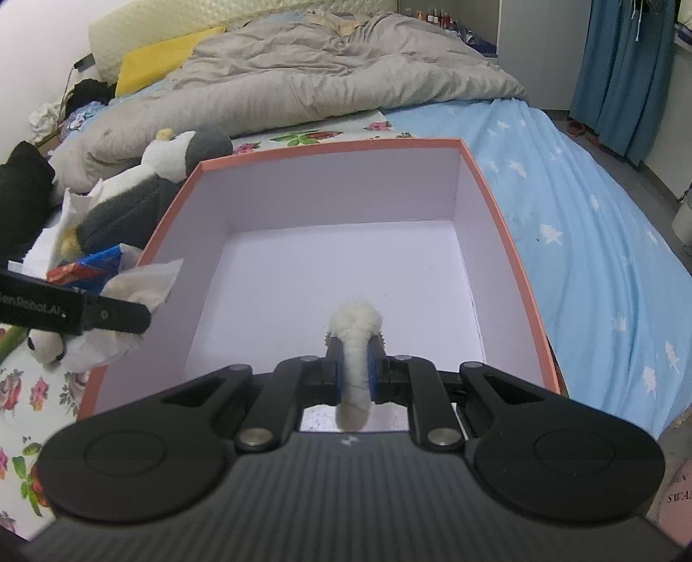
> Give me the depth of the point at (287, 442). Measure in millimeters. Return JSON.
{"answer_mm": 62}
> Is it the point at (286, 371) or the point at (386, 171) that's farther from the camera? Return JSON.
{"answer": "point at (386, 171)"}
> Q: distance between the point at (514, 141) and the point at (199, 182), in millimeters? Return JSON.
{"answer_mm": 531}
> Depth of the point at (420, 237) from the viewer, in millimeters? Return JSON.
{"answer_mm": 376}
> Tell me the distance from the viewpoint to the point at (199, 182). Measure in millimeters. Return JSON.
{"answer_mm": 333}
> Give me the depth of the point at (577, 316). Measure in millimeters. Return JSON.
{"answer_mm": 281}
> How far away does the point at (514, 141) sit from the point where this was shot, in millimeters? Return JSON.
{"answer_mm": 511}
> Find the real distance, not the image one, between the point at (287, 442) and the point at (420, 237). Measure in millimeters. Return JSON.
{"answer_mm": 337}
